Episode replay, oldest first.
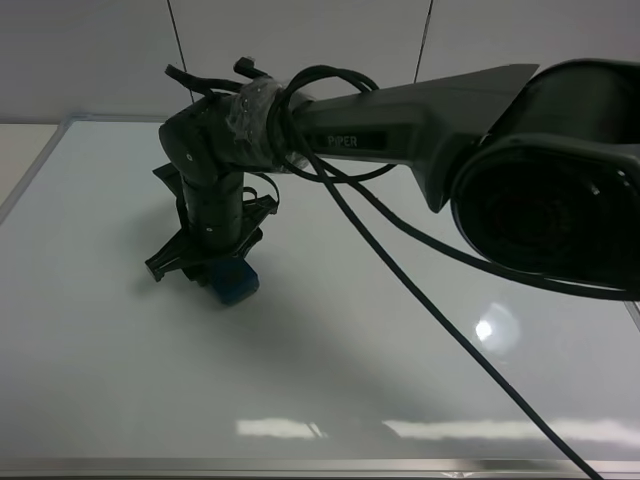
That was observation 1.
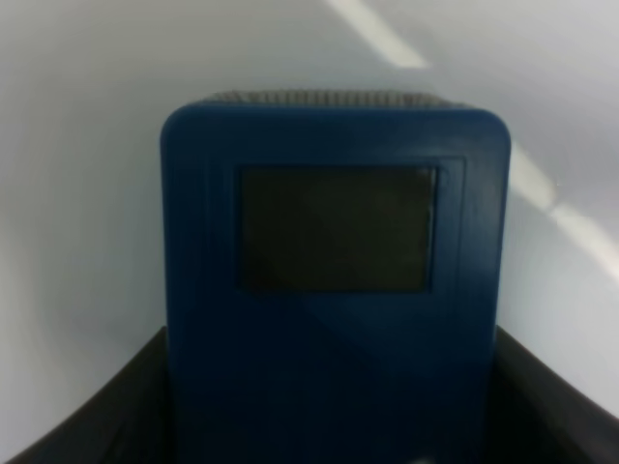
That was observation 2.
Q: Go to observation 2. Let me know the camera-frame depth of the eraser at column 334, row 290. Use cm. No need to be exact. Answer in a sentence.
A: That's 10 cm.
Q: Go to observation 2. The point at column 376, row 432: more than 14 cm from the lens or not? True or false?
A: false
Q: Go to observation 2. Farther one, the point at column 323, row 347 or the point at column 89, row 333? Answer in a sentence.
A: The point at column 89, row 333 lies farther out.
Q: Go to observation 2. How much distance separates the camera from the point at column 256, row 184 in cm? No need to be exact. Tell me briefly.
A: About 10 cm from the camera.
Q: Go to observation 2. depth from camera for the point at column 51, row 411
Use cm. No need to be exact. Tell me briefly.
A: Maybe 15 cm.
